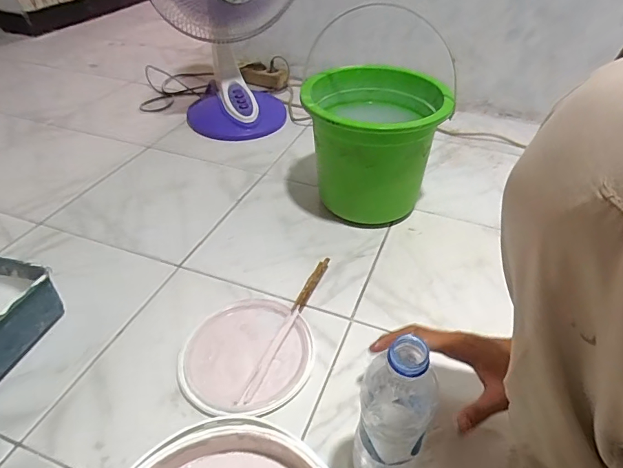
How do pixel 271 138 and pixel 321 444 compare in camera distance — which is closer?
pixel 321 444

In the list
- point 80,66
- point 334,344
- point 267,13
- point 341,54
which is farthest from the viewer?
point 80,66

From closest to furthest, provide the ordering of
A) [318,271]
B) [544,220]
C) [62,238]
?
[544,220], [318,271], [62,238]

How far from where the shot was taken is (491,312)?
0.69 metres

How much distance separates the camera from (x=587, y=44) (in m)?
0.98

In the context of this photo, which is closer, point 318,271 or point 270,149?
point 318,271

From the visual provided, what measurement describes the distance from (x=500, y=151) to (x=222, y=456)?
0.93 meters

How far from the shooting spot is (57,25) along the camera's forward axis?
1.86m

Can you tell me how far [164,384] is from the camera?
1.847 feet

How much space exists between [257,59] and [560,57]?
0.85 m

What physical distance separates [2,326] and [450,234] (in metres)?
0.69

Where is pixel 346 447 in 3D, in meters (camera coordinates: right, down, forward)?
(0.041, 0.247, 0.498)

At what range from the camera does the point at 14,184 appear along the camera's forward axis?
0.93m

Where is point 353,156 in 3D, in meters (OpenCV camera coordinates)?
(0.068, -0.125, 0.678)

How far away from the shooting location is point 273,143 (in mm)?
1036

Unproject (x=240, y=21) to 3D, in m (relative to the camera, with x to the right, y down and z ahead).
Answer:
(-0.160, -0.484, 0.972)

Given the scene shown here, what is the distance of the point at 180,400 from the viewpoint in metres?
0.55

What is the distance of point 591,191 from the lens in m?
0.15

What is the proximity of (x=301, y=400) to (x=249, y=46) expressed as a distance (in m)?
1.08

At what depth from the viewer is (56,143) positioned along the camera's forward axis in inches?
42.17

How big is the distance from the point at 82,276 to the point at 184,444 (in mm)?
484

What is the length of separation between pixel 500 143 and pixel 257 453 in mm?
953

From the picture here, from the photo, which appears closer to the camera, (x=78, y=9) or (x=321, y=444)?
(x=321, y=444)
